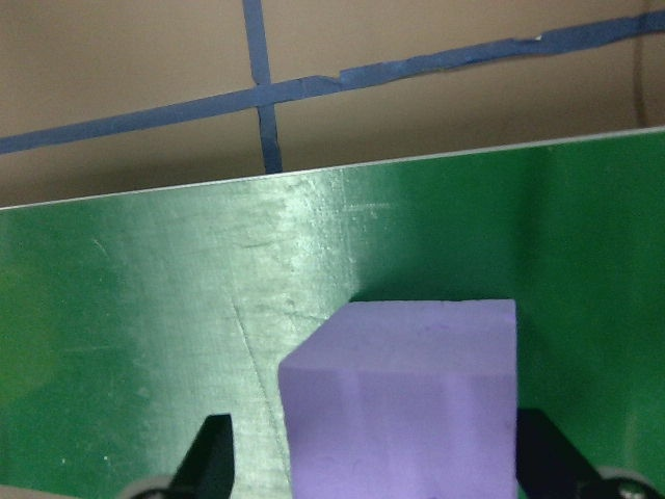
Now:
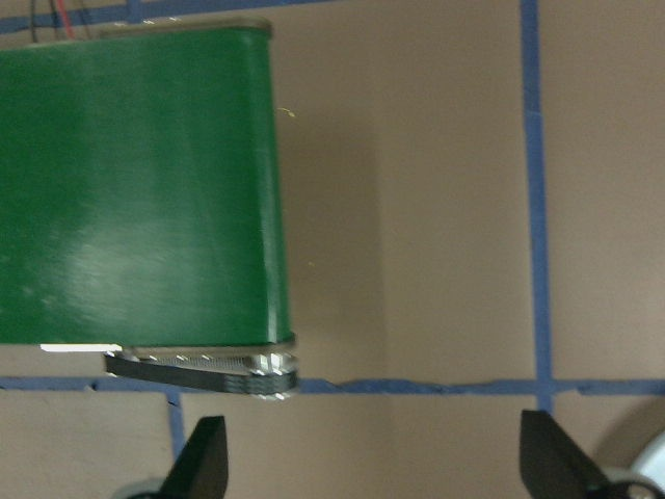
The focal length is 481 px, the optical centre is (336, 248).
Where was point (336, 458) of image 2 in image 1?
out of view
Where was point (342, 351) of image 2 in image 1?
out of view
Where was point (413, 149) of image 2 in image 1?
out of view
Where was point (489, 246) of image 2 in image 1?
out of view
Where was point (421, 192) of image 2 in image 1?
out of view
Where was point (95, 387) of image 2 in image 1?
out of view
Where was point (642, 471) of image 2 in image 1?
out of view
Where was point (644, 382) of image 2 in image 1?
out of view
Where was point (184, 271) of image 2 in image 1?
out of view
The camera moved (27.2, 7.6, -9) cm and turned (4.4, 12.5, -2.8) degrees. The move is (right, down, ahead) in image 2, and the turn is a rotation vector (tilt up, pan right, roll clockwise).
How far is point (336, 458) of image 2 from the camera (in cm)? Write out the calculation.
Match in image 1: out of view, so can't triangulate
Depth ~ 31.5 cm
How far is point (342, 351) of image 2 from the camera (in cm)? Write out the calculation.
Match in image 1: out of view, so can't triangulate
Depth ~ 30.6 cm
